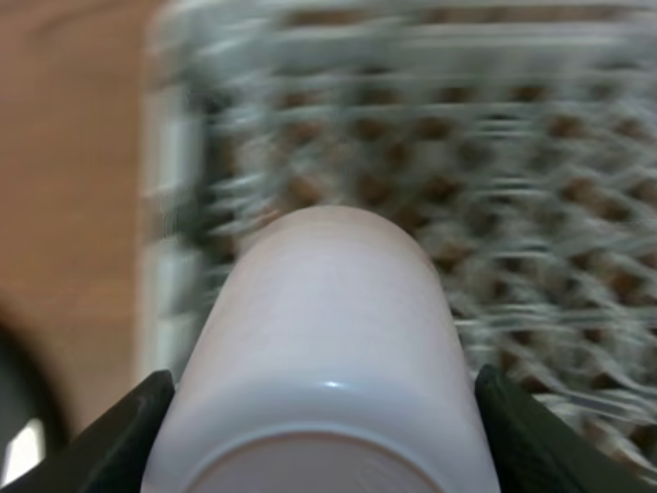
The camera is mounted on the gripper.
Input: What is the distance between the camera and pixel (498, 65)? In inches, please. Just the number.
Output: 13.9
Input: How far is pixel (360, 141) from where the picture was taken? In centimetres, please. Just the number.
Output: 35.8
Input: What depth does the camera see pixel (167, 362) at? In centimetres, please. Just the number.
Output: 23.9
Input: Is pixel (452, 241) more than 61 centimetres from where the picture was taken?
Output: No.
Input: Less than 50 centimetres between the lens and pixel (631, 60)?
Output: Yes.
